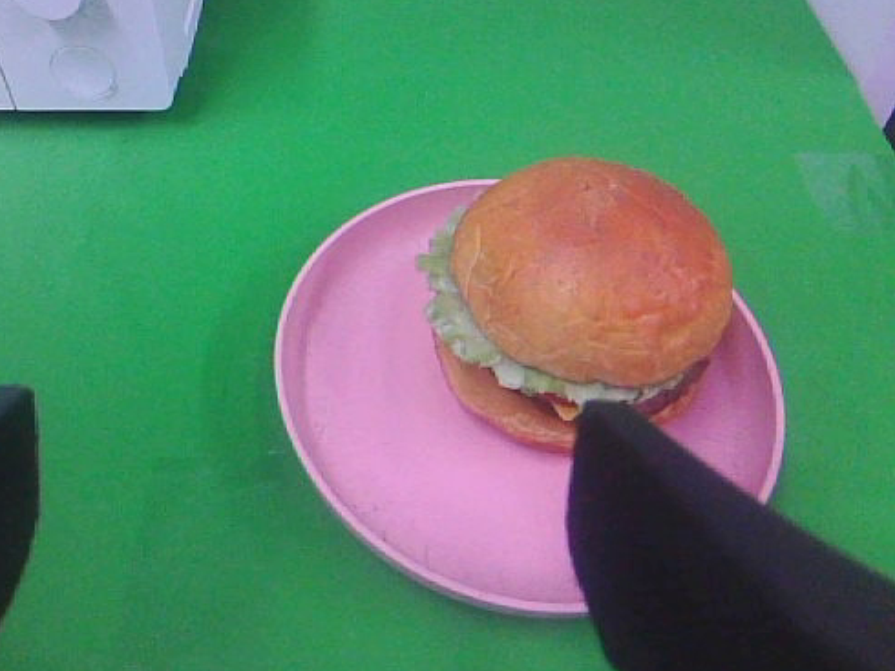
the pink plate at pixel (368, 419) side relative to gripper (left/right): right
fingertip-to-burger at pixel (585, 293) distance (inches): 9
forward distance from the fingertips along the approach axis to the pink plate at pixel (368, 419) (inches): 9
